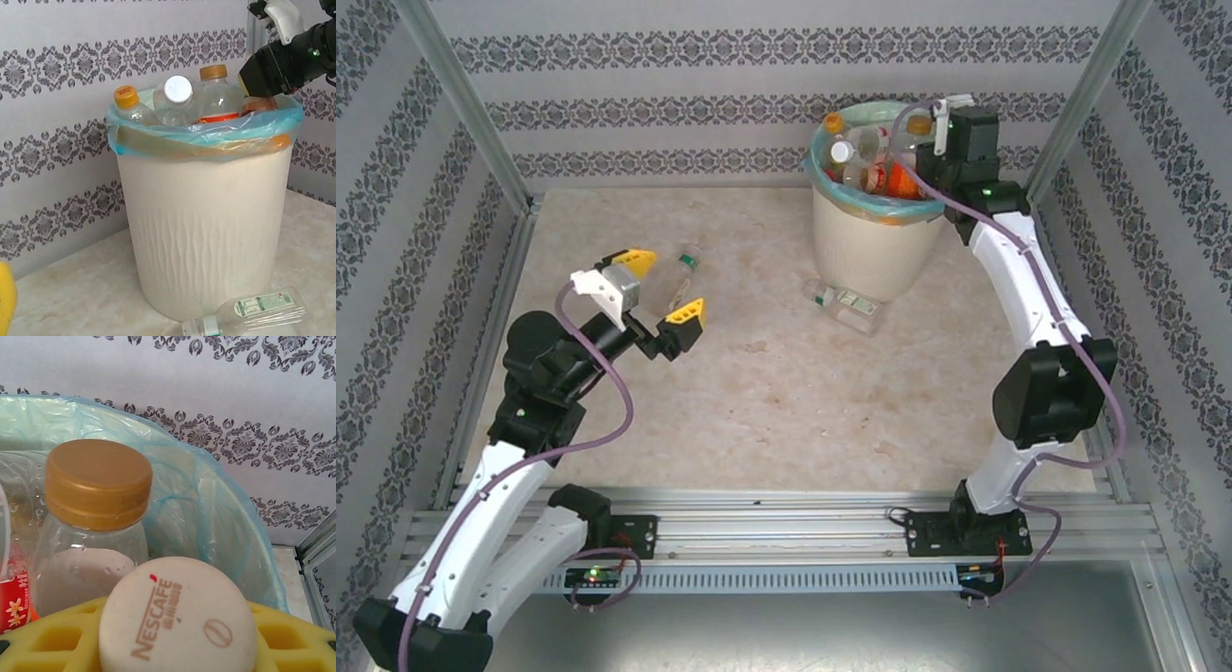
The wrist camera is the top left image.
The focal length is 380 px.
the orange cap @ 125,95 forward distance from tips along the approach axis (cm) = 38.8
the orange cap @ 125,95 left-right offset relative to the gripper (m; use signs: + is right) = -0.096
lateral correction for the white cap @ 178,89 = left
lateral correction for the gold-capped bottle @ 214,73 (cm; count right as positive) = +1.8
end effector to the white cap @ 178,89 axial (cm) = 34.4
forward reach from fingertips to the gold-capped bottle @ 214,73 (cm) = 43.5
